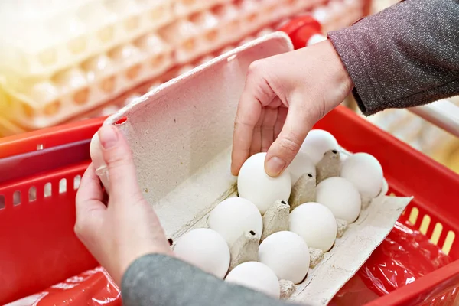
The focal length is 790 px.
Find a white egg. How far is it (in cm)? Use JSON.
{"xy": [262, 183], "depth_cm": 65.0}
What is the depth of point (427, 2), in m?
0.662
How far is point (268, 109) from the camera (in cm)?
70.8
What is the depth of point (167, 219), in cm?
66.5
